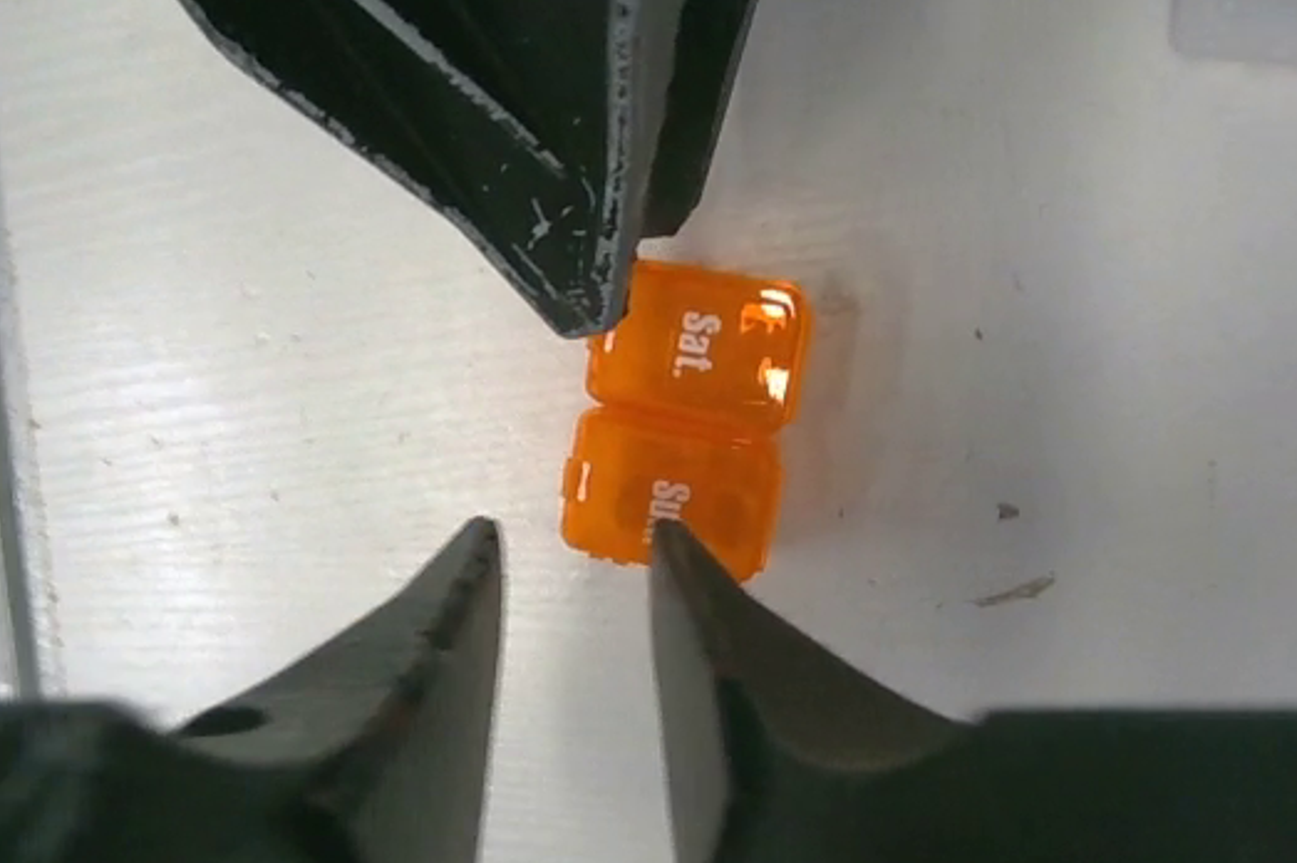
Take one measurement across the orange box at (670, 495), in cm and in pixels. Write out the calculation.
Real span ≈ 4.1 cm
Edge pixels: (564, 476), (774, 515)
Apparent span = √((774 - 564)² + (515 - 476)²) = 214 px
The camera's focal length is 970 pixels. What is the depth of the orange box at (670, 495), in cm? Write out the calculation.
Distance = focal length × real span / apparent span = 970 × 4.1 / 214 = 18.6 cm
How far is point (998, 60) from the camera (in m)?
0.184
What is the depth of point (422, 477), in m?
0.221
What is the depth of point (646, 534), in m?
0.184
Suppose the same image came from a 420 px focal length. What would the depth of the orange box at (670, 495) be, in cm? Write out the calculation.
Distance = focal length × real span / apparent span = 420 × 4.1 / 214 = 8.0 cm
